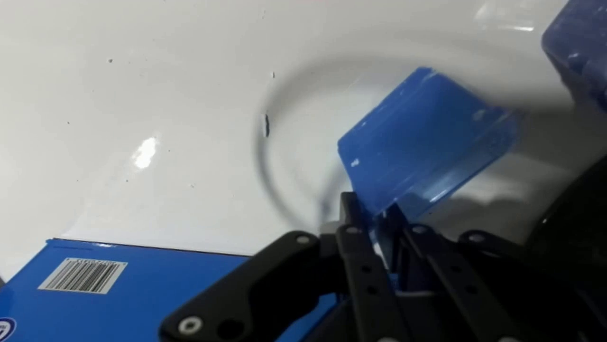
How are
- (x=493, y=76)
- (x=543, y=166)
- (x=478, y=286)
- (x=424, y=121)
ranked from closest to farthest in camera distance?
1. (x=478, y=286)
2. (x=424, y=121)
3. (x=493, y=76)
4. (x=543, y=166)

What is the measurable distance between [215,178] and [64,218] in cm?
11.4

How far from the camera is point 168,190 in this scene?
0.735 feet

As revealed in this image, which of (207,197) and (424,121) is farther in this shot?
(207,197)

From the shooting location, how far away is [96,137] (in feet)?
0.682

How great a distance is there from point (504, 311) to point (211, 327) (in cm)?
6.8

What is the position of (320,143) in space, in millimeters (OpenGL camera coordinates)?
(8, 18, -204)

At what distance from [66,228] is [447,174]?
24.9 cm

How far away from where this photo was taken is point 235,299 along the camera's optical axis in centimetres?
9.1

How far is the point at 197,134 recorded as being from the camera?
0.204 meters

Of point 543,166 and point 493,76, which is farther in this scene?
point 543,166

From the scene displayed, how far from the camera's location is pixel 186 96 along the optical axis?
0.636 feet

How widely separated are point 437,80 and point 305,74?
0.066 meters

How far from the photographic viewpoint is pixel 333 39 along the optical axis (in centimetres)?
17.6

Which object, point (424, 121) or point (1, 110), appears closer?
point (424, 121)

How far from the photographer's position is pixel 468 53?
17.8 centimetres

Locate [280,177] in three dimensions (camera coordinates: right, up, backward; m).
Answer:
(-0.016, -0.003, -0.217)

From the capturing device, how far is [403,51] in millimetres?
178

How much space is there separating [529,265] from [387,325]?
0.194ft

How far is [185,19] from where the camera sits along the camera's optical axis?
17.5cm

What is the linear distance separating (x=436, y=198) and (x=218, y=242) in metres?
0.155

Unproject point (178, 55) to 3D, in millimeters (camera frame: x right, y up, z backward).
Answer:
(-67, 62, -183)

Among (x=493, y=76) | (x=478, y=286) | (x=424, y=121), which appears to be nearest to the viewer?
(x=478, y=286)
